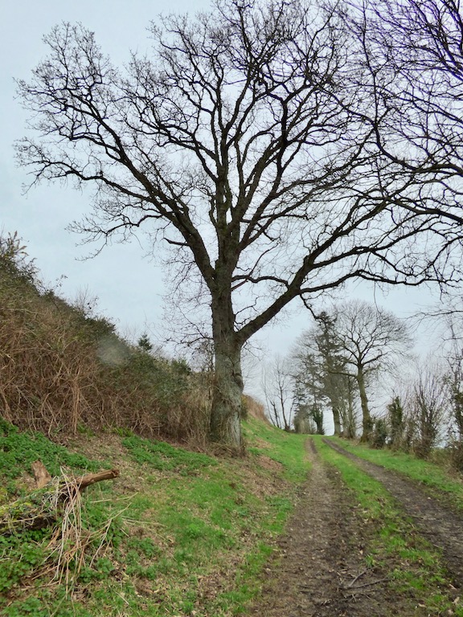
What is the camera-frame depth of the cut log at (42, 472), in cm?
486.7
